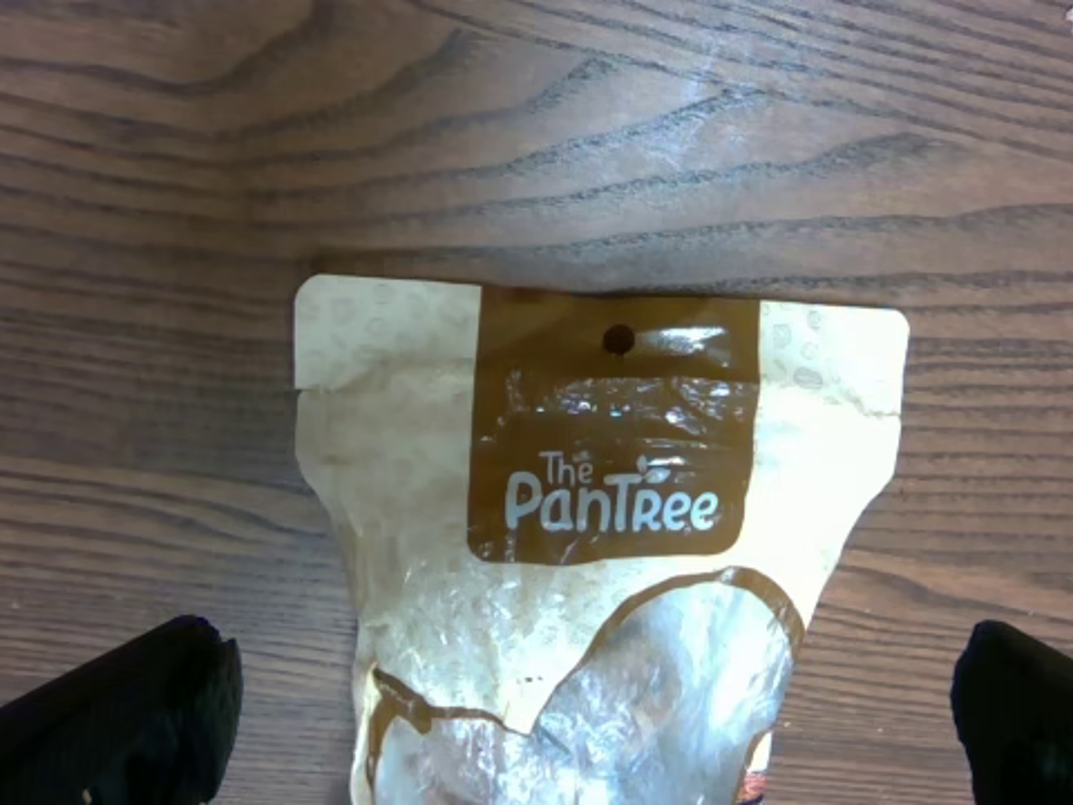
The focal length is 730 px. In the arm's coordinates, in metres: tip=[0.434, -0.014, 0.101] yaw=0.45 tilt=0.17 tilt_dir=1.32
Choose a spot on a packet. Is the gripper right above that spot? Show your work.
Packet: pixel (597, 461)
Spot straight below the gripper: (532, 437)
Error right in the image ≈ 0.015 m
Error up in the image ≈ -0.005 m
Image right, in the arm's axes = (cos(yaw), sin(yaw)) = (cos(0.45), sin(0.45)) = (0.900, 0.435)
Image up, in the arm's axes = (-sin(yaw), cos(yaw)) = (-0.435, 0.900)
Move = error right × image right + error up × image up = 0.015 × (0.900, 0.435) + (-0.005) × (-0.435, 0.900) = (0.016, 0.002) m
New position = tip + move = (0.434, -0.014) + (0.016, 0.002) = (0.450, -0.012) m
Distance to move = √(0.016² + 0.002²) = 0.016 m
Lined up (within 0.02 m)? 0.016 < 0.02, so yes
